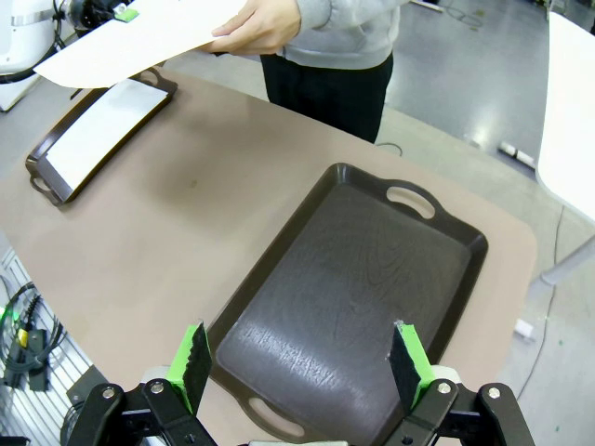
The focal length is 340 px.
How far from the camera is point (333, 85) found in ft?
2.42

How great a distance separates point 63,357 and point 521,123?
2.99 metres

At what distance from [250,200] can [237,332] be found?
22.2 centimetres

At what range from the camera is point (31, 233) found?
0.58 meters

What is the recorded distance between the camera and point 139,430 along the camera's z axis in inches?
3.44

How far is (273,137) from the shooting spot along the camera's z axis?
624 mm

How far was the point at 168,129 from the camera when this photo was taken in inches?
26.11

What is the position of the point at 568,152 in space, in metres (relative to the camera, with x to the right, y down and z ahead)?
(0.623, -0.179, 0.582)

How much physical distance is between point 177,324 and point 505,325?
0.50 m

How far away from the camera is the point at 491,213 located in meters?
0.52

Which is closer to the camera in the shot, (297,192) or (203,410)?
(203,410)

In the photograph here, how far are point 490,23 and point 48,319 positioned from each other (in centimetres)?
410.0

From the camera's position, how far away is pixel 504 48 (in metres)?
2.22

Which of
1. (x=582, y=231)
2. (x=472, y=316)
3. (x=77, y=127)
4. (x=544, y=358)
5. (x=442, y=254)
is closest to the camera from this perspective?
(x=472, y=316)

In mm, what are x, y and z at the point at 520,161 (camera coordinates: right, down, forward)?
(1323, -412, 1674)

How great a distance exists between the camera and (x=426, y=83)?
2005 mm

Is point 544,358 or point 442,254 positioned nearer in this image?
point 442,254
